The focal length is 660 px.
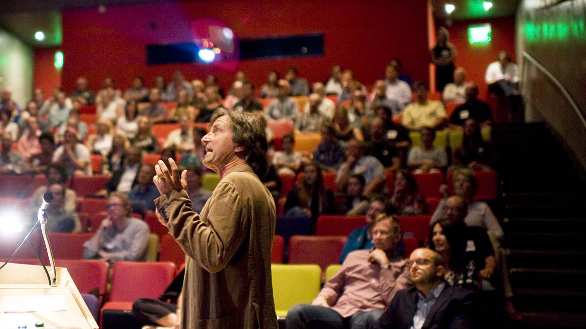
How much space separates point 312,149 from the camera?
7.48 meters

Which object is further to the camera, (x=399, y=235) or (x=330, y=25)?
(x=330, y=25)

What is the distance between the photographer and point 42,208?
2043 mm

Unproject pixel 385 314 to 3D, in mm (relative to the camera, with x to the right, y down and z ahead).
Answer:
(490, 792, 3469)

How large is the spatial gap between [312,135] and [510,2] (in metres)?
5.10

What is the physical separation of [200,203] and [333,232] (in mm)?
1206

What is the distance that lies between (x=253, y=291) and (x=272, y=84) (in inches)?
318

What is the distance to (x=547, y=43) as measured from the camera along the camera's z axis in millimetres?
6879

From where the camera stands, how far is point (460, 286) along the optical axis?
3.45 m

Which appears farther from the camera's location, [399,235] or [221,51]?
[221,51]

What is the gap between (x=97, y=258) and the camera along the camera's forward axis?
16.1 feet

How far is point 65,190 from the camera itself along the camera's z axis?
6051 millimetres

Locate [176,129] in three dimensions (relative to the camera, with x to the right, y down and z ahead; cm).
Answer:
(-153, -46, 860)

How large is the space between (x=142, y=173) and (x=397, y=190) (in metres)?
2.40

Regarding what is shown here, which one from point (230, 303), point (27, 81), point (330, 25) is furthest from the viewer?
point (27, 81)

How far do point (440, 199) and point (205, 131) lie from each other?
9.07 ft

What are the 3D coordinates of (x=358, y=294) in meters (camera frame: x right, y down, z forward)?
(0.38, 0.76, 3.82)

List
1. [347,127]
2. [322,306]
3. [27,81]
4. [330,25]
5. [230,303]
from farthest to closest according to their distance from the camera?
[27,81] > [330,25] > [347,127] > [322,306] > [230,303]

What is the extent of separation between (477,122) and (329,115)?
204 centimetres

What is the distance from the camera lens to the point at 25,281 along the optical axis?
210 cm

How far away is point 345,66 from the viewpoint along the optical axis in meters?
10.5

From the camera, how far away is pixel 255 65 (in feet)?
35.9

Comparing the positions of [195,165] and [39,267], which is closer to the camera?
[39,267]
